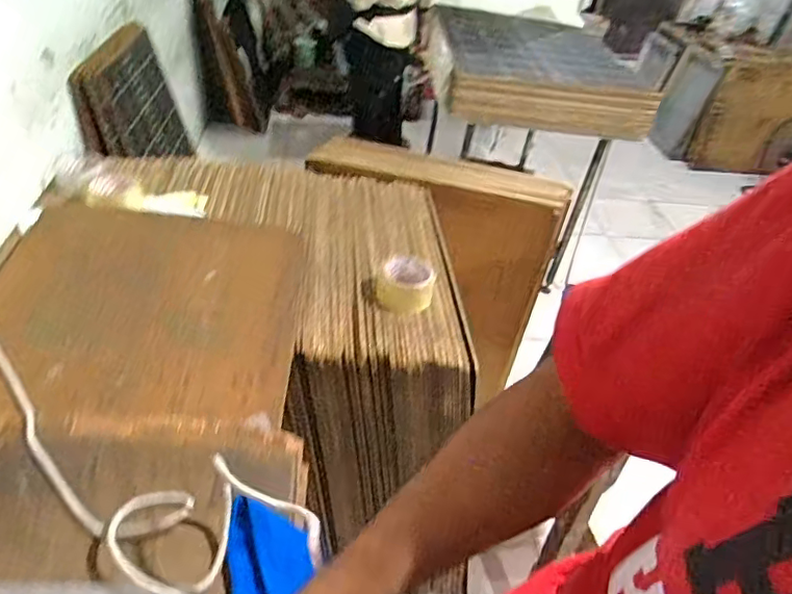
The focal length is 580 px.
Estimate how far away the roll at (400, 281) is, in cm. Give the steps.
Edge pixels: (372, 281), (436, 281)
Actual size ~ 10.9 cm
Size in pixels = 436 - 372 = 64 px
Depth = focal length * actual size / size in pixels = 580 * 10.9 / 64 = 98.8 cm
